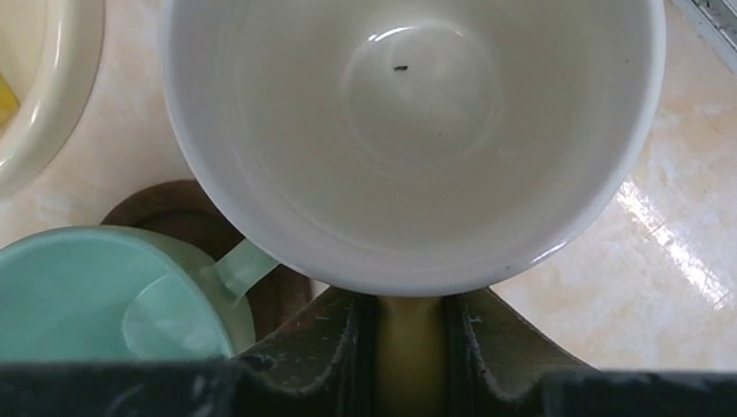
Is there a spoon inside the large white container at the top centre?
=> No
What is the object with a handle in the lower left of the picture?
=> A pale green cup
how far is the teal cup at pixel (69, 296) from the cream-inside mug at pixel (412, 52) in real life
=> 0.139 metres.
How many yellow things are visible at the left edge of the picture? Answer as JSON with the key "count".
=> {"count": 1}
